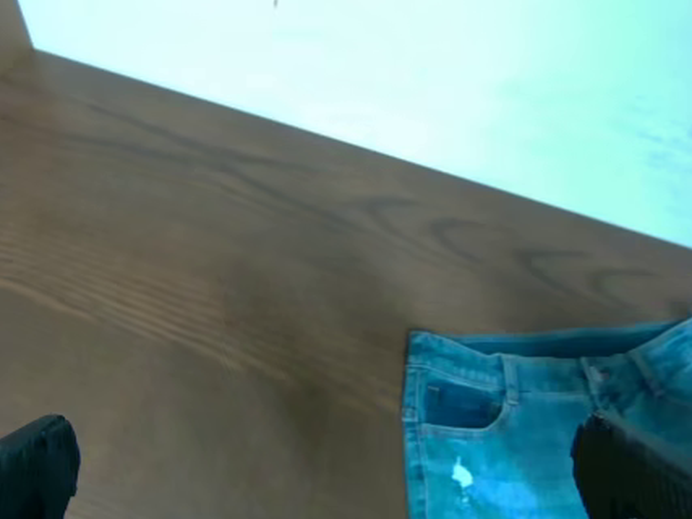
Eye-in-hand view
Depth ordering question: the spot at (47,80) in front of the spot at (613,383) relative to the camera?
(A) Yes (B) No
(B)
does the spot at (691,291) exceed 300 mm in distance from the camera
(A) Yes (B) No
(A)
What's the distance to the spot at (169,286) from the camera position?
(A) 253 mm (B) 1175 mm (C) 545 mm (D) 2534 mm
(C)
Looking at this photo, what's the depth of the spot at (268,304)?
(A) 552 mm (B) 1164 mm
(A)
